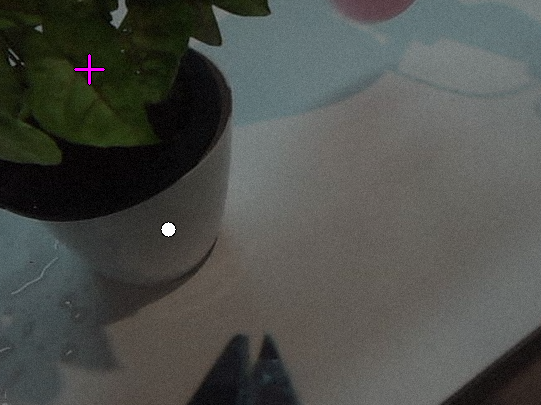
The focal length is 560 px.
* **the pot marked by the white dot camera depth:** 12 in
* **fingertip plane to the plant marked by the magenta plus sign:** 5 in
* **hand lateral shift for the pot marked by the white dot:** 3 in left
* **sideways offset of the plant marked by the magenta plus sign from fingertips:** 3 in left
